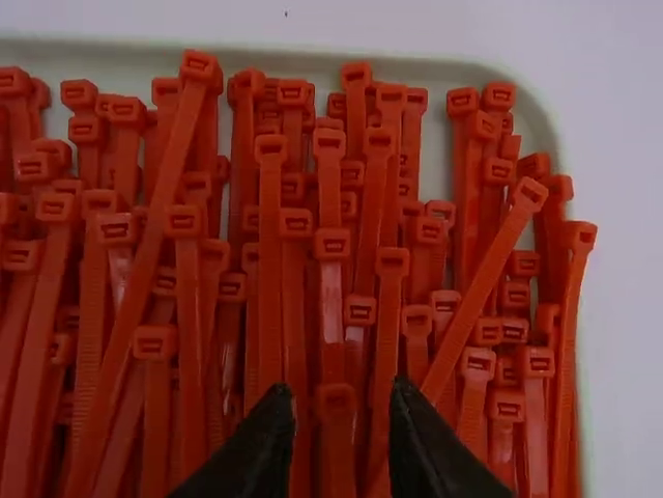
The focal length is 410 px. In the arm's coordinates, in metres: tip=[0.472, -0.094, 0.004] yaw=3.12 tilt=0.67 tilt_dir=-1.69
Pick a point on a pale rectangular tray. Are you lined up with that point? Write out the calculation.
Pale rectangular tray: pixel (456, 76)
Where the gripper would land if lowered vertically: (340, 395)
Gap right in the image ≈ 0.041 m
Gap up in the image ≈ 0.098 m
Image right, in the arm's axes = (cos(yaw), sin(yaw)) = (cos(3.12), sin(3.12)) = (-1.000, 0.022)
Image up, in the arm's axes = (-sin(yaw), cos(yaw)) = (-0.022, -1.000)
Move = gap right × image right + gap up × image up = 0.041 × (-1.000, 0.022) + 0.098 × (-0.022, -1.000) = (-0.043, -0.097) m
New position = tip + move = (0.472, -0.094) + (-0.043, -0.097) = (0.429, -0.191) m
Length of the move = √((-0.043)² + (-0.097)²) = 0.106 m
Lined up (within 0.02 m)? 0.106 ≥ 0.02, so no
